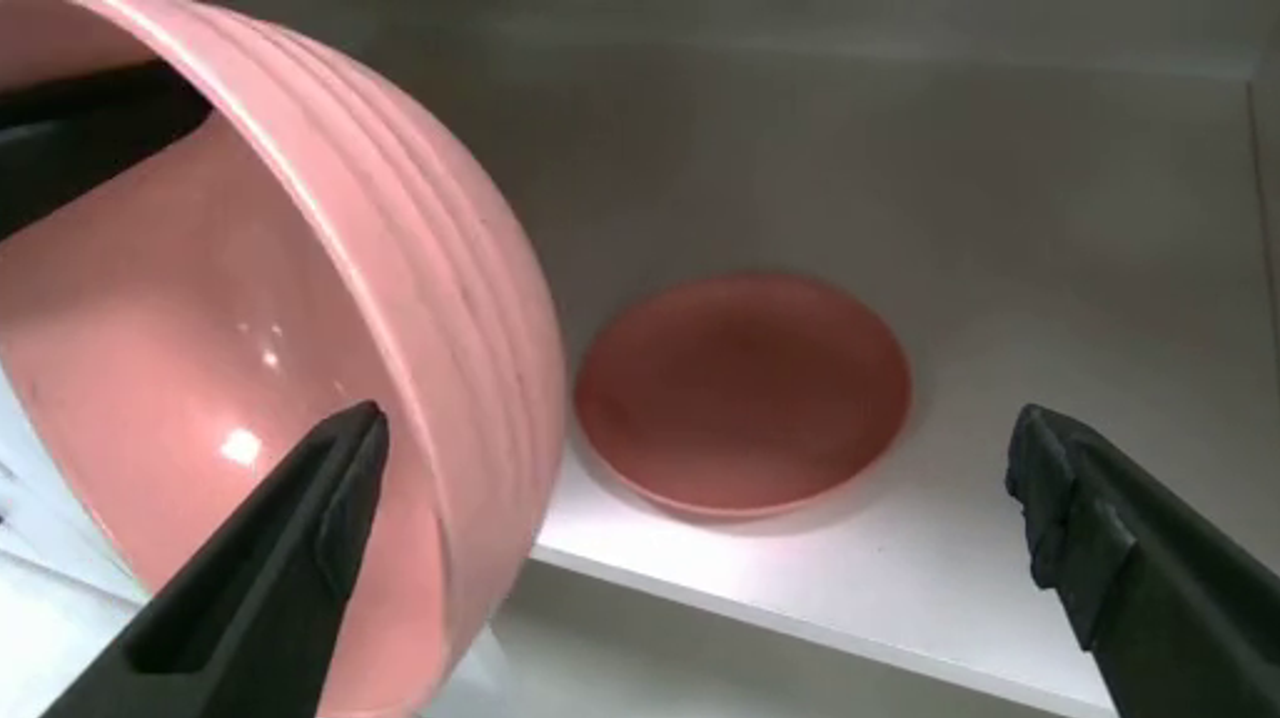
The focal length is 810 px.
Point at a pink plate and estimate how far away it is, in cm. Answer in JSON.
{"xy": [737, 397], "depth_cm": 38.2}
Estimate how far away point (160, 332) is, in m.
0.20
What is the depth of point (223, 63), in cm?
11.8
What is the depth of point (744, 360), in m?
0.40
